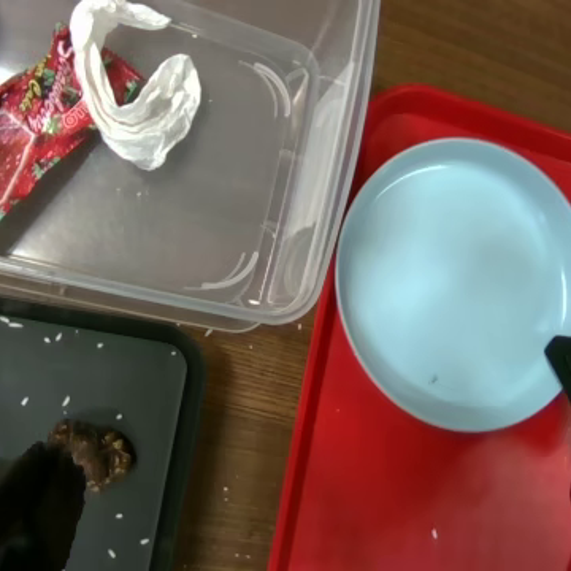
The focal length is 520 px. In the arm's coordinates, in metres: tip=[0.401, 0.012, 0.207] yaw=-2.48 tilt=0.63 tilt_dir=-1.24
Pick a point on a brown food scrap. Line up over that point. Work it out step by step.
Brown food scrap: pixel (99, 449)
Where the gripper would land: (238, 392)
Error right in the picture ~ -0.072 m
Error up in the picture ~ -0.028 m
Picture right, in the arm's axes = (cos(yaw), sin(yaw)) = (cos(-2.48), sin(-2.48)) = (-0.789, -0.614)
Picture up, in the arm's axes = (-sin(yaw), cos(yaw)) = (0.614, -0.789)
Move = error right * picture right + error up * picture up = -0.072 * (-0.789, -0.614) + (-0.028) * (0.614, -0.789) = (0.040, 0.066) m
Target = tip + move = (0.401, 0.012) + (0.040, 0.066) = (0.441, 0.078) m
Length of the move = sqrt(0.040**2 + 0.066**2) = 0.077 m
Already lined up (within 0.02 m)? 0.077 >= 0.02, so no
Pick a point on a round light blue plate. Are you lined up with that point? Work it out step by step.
Round light blue plate: pixel (465, 268)
Where the gripper would land: (238, 392)
Error right in the picture ~ 0.146 m
Error up in the picture ~ 0.082 m
Picture right, in the arm's axes = (cos(yaw), sin(yaw)) = (cos(-2.48), sin(-2.48)) = (-0.789, -0.614)
Picture up, in the arm's axes = (-sin(yaw), cos(yaw)) = (0.614, -0.789)
Move = error right * picture right + error up * picture up = 0.146 * (-0.789, -0.614) + 0.082 * (0.614, -0.789) = (-0.065, -0.154) m
Target = tip + move = (0.401, 0.012) + (-0.065, -0.154) = (0.336, -0.142) m
Length of the move = sqrt((-0.065)**2 + (-0.154)**2) = 0.167 m
Lined up (within 0.02 m)? 0.167 >= 0.02, so no
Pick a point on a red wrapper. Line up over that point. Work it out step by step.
Red wrapper: pixel (32, 124)
Where the gripper would land: (238, 392)
Error right in the picture ~ -0.116 m
Error up in the picture ~ 0.142 m
Picture right, in the arm's axes = (cos(yaw), sin(yaw)) = (cos(-2.48), sin(-2.48)) = (-0.789, -0.614)
Picture up, in the arm's axes = (-sin(yaw), cos(yaw)) = (0.614, -0.789)
Move = error right * picture right + error up * picture up = -0.116 * (-0.789, -0.614) + 0.142 * (0.614, -0.789) = (0.179, -0.041) m
Target = tip + move = (0.401, 0.012) + (0.179, -0.041) = (0.580, -0.029) m
Length of the move = sqrt(0.179**2 + (-0.041)**2) = 0.184 m
Already lined up (within 0.02 m)? 0.184 >= 0.02, so no
